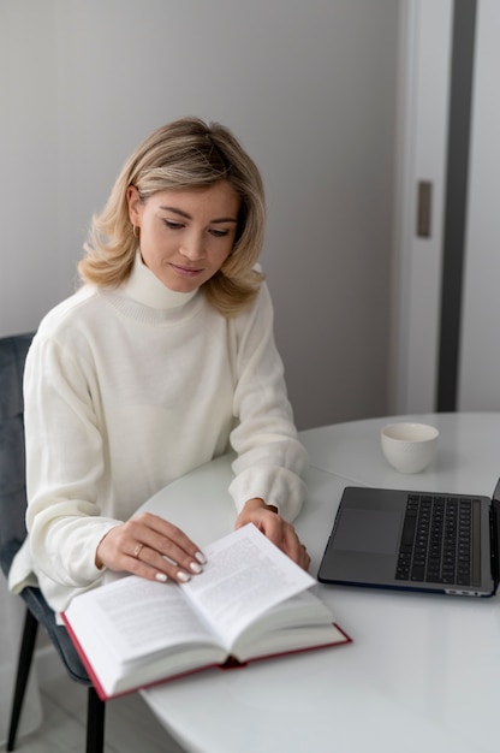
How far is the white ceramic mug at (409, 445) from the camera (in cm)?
168.7
